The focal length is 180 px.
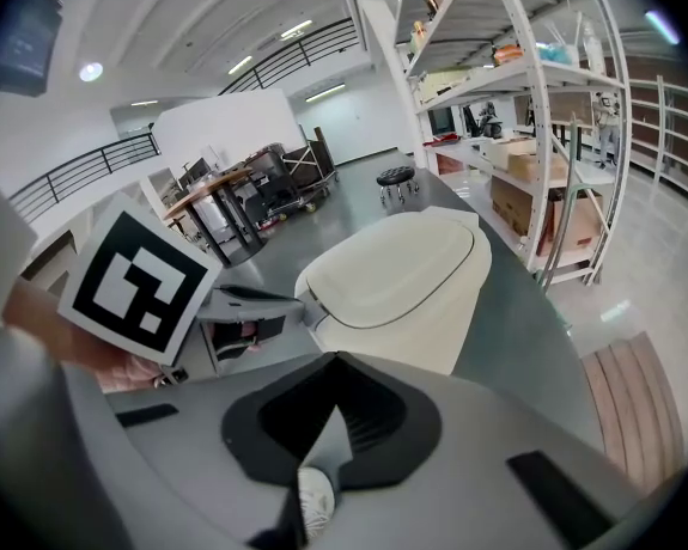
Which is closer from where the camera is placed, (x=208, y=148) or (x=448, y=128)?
(x=208, y=148)

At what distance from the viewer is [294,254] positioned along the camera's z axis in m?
1.33

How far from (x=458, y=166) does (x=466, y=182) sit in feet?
1.94

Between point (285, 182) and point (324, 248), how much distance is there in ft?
3.60

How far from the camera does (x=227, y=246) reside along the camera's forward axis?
2283 mm

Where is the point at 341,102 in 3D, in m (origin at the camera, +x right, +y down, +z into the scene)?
(-0.007, -4.658, 3.732)

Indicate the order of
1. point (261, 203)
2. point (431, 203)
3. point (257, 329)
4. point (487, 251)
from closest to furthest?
point (257, 329), point (487, 251), point (431, 203), point (261, 203)

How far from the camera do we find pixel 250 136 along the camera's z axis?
8.757 ft

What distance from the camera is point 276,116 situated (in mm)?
2419

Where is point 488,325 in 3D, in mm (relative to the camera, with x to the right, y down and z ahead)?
(458, 165, 487)

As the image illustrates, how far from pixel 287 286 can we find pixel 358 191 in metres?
1.55

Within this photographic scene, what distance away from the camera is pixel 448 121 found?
4.72 metres

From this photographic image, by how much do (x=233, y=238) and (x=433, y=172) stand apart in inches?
117.26

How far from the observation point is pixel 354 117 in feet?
13.09

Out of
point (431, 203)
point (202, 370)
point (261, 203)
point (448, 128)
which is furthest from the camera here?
point (448, 128)

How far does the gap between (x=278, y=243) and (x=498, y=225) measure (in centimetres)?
175.2

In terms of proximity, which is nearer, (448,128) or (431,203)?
(431,203)

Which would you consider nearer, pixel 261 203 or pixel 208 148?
pixel 261 203

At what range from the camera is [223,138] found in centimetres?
267.8

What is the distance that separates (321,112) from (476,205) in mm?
5140

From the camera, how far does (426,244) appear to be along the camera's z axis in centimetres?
23.7

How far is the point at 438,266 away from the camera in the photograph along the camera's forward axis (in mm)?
204

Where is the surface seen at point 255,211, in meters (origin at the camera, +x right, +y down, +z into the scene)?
(-1.108, -0.799, 2.048)
